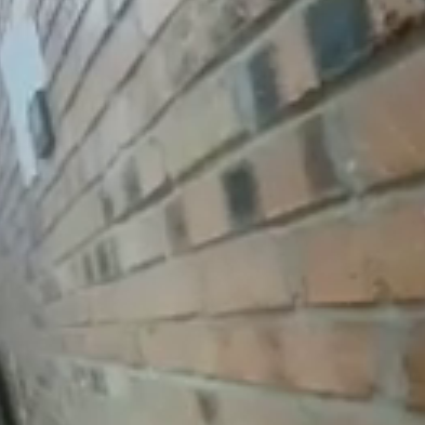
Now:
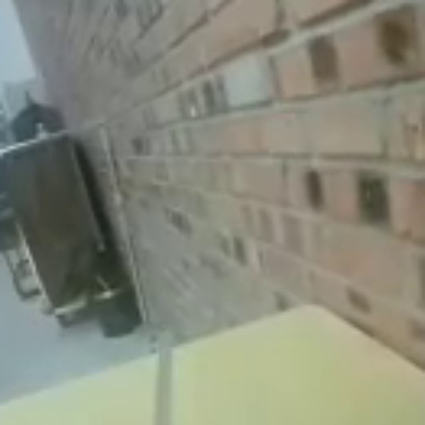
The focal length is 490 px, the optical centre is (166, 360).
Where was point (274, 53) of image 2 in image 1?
[136, 375]
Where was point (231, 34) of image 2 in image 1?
[108, 345]
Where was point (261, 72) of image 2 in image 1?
[129, 383]
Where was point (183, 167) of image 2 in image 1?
[77, 417]
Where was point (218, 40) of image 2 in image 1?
[99, 344]
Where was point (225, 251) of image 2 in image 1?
out of view
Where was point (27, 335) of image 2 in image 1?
out of view
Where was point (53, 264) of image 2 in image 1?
out of view
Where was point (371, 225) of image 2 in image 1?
out of view
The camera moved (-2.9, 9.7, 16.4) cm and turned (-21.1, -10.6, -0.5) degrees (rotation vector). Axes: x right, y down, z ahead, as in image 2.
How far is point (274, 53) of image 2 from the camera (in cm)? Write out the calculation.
In image 1: (136, 375)
Lens distortion: too large to triangulate
Depth ≈ 44.1 cm
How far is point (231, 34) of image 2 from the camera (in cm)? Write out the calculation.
In image 1: (108, 345)
Lens distortion: too large to triangulate
Depth ≈ 50.5 cm
